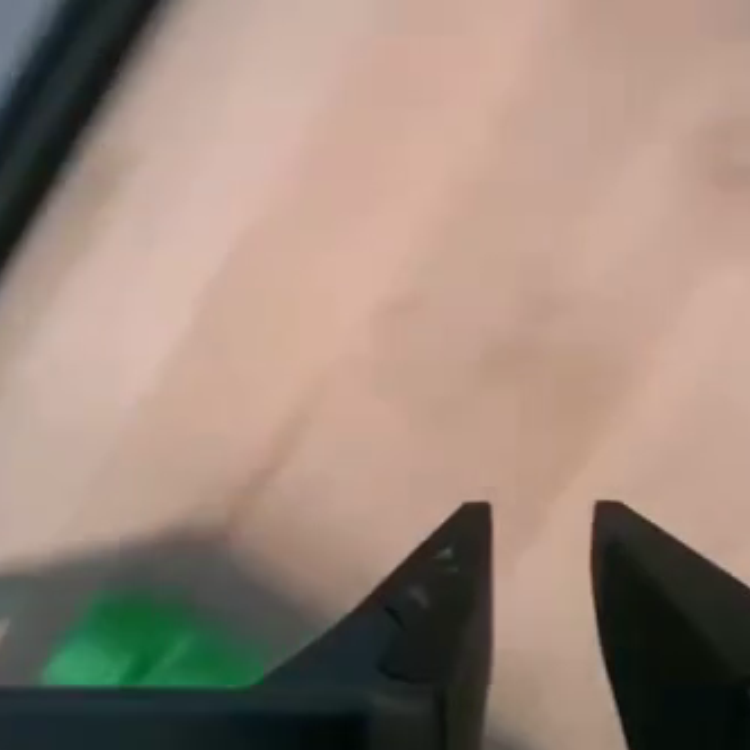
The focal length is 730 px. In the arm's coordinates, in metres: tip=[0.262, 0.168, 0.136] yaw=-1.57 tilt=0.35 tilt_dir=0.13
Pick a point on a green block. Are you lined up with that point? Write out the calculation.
Green block: pixel (143, 643)
Spot straight below the gripper: (536, 466)
Offset right in the image ~ -0.121 m
Offset up in the image ~ -0.053 m
Image right, in the arm's axes = (cos(yaw), sin(yaw)) = (cos(-1.57), sin(-1.57)) = (0.001, -1.000)
Image up, in the arm's axes = (-sin(yaw), cos(yaw)) = (1.000, 0.001)
Move = offset right * image right + offset up * image up = -0.121 * (0.001, -1.000) + (-0.053) * (1.000, 0.001) = (-0.053, 0.121) m
New position = tip + move = (0.262, 0.168) + (-0.053, 0.121) = (0.209, 0.289) m
Distance to move = sqrt((-0.053)**2 + 0.121**2) = 0.132 m
Lined up (within 0.02 m)? 0.132 >= 0.02, so no
